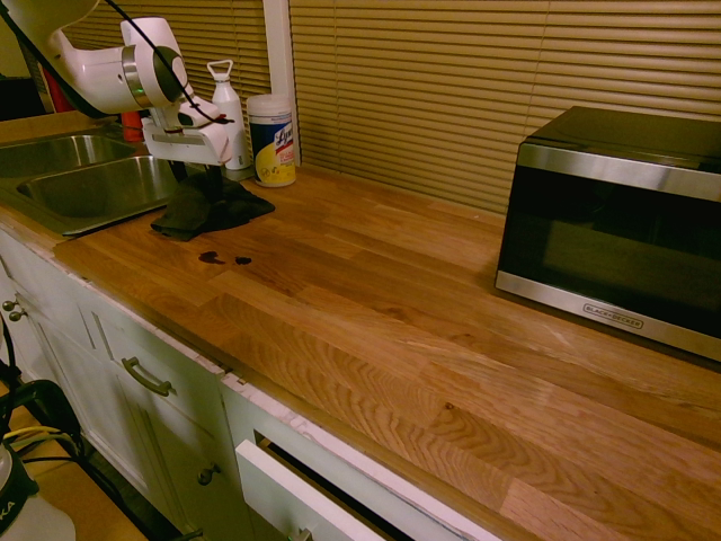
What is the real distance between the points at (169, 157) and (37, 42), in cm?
33.7
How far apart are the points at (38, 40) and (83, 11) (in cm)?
9.8
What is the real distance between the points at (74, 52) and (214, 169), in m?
0.28
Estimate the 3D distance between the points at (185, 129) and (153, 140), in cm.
12.0
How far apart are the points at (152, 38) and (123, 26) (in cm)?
7.0
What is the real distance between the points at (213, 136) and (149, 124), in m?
0.16
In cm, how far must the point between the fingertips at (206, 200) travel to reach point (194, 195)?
3.9
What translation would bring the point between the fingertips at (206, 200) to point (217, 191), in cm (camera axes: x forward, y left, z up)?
-4.5, -3.8, 1.1
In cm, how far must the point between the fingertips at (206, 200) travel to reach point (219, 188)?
6.2
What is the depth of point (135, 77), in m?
0.68
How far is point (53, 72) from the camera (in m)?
0.63
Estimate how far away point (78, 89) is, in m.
0.67
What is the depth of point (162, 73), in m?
0.69
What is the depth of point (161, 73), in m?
0.69
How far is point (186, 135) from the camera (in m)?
0.84
